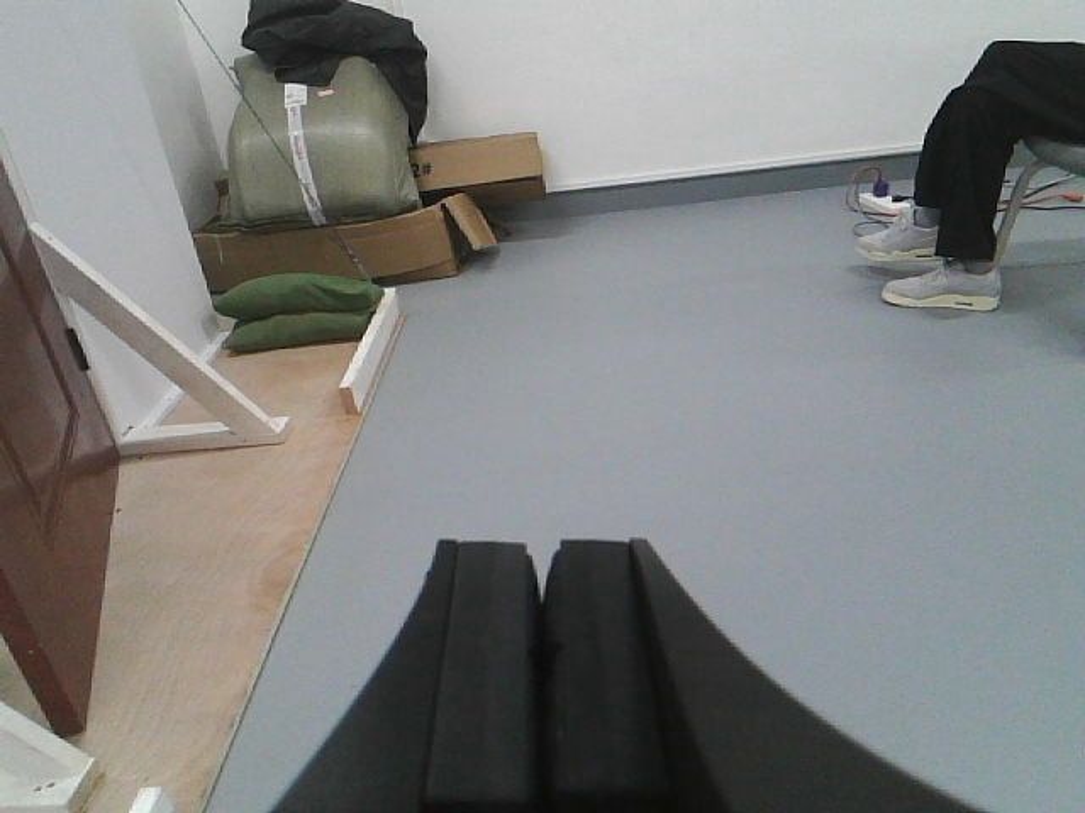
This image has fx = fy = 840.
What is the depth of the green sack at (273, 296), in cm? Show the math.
Physical span ≈ 47.5 cm
Edges: (215, 301), (379, 289)
Span in pixels = √((379 - 215)² + (301 - 289)²) = 164 px
Distance from the camera = focal length · physical span / span in pixels = 840 · 47.5 / 164 = 243.3 cm
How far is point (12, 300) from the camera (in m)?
1.528
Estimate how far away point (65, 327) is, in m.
1.855
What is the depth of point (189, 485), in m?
1.876
